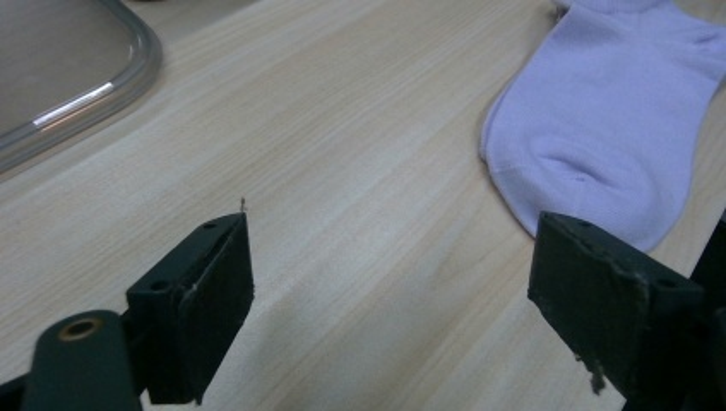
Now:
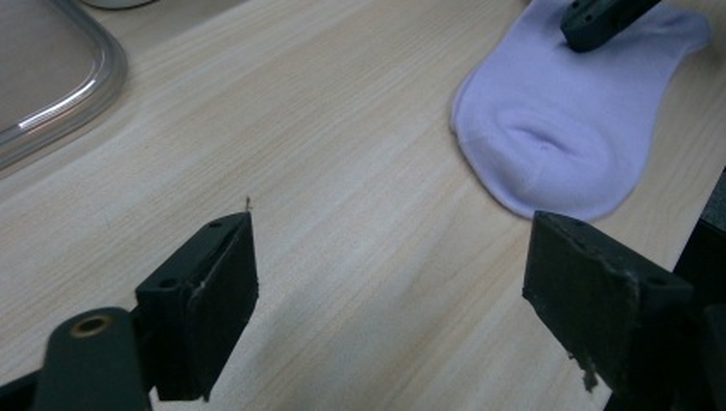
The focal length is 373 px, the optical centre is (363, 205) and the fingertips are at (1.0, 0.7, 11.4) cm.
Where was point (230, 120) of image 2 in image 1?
[261, 107]
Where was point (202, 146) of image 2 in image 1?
[235, 131]
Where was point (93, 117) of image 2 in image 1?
[131, 101]
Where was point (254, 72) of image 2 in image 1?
[284, 61]
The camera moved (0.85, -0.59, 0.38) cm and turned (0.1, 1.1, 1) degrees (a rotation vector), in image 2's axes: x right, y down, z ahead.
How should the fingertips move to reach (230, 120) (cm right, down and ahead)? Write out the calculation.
Same point in image 1: (261, 107)
Lens distortion: small
Corrected for the turn = (261, 107) rotated by (-0.1, -1.1, -1) degrees = (252, 109)
Parallax in x = 252 − 230 = 22 px
Pixels from centre = 252 − 363 = -111 px
Depth = (focal length × move right − pixels from centre × move ahead) / parallax = (373 × 0.85 − (-111) × 0.38) / 22 = (317.05 − (-42.18)) / 22 = 359.23 / 22 = 16.3 cm
Right of the camera = (x − centre x) × depth / focal length = (230 − 363) × 16.3 / 373 = -5.8 cm
Down from the camera = (y − centre y) × depth / focal length = (120 − 205) × 16.3 / 373 = -3.7 cm
Offset = (right, down, depth) − fingertips = (-5.8, -3.7, 16.3) − (1.0, 0.7, 11.4) = (-6.8, -4.4, 4.9) cm
Would the fingertips close on that exact spot? no
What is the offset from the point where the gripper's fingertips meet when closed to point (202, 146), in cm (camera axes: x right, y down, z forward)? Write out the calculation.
Same point in image 1: (235, 131)
Lens distortion: small
Corrected for the turn = (235, 131) rotated by (-0.1, -1.1, -1) degrees = (226, 133)
Parallax in x = 226 − 202 = 24 px
Pixels from centre = 226 − 363 = -137 px
Depth = (focal length × move right − pixels from centre × move ahead) / parallax = (373 × 0.85 − (-137) × 0.38) / 24 = (317.05 − (-52.06)) / 24 = 369.11 / 24 = 15.4 cm
Right of the camera = (x − centre x) × depth / focal length = (202 − 363) × 15.4 / 373 = -6.6 cm
Down from the camera = (y − centre y) × depth / focal length = (146 − 205) × 15.4 / 373 = -2.4 cm
Offset = (right, down, depth) − fingertips = (-6.6, -2.4, 15.4) − (1.0, 0.7, 11.4) = (-7.6, -3.1, 4.0) cm
Would the fingertips close on that exact spot? no
